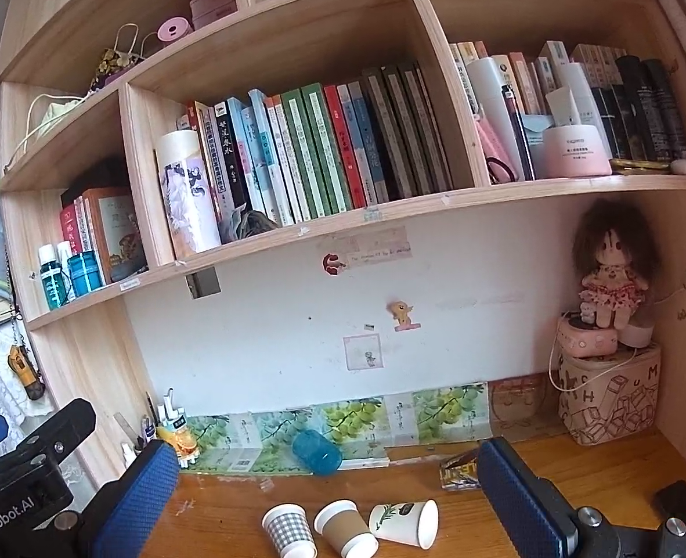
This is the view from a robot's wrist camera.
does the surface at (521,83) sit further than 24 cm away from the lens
Yes
